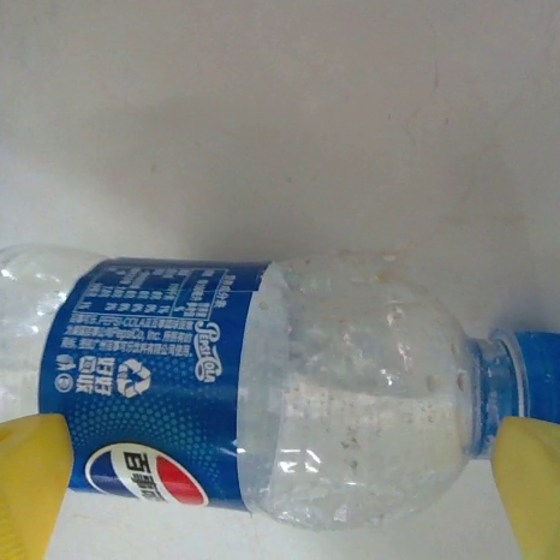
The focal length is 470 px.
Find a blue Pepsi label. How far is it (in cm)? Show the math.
Location: (141, 362)
Endpoints: (135, 496), (159, 260)
Size in pixels = √((159 - 135)² + (496 - 260)²) = 237 px
Real size ≈ 5.1 cm
Depth = focal length × real size / size in pixels = 470 × 5.1 / 237 = 10.1 cm
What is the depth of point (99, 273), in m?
0.108
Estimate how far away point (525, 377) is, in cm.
10.0
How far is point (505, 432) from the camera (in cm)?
9.2
